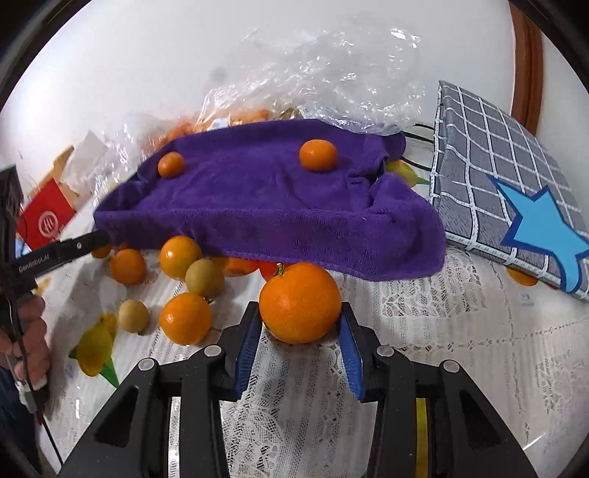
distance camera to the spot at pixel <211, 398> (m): 0.05
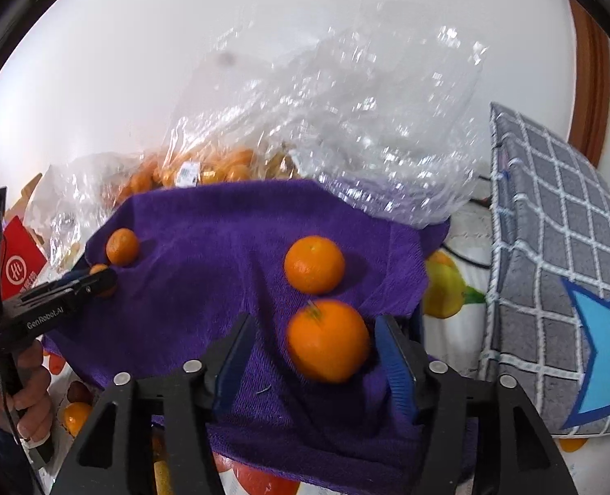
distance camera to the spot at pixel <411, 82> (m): 0.16
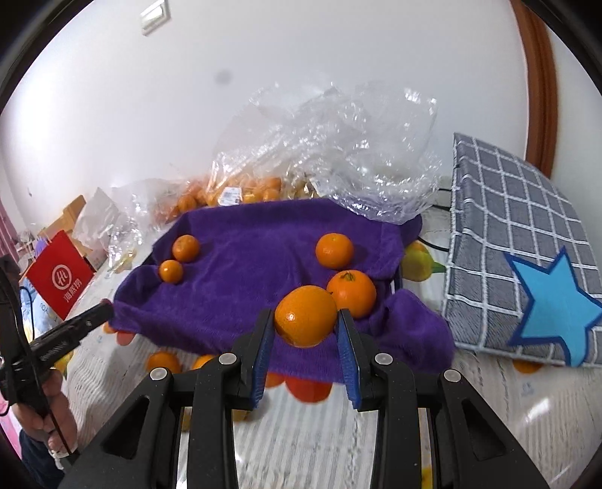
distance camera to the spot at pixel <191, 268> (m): 0.29
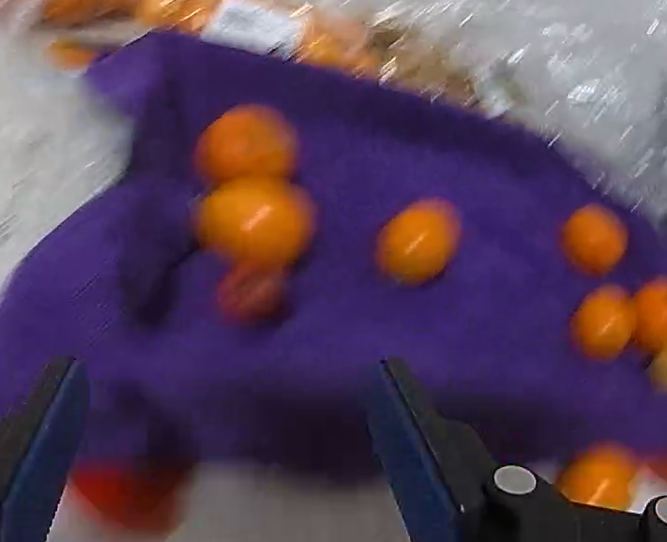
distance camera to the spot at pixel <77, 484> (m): 0.14
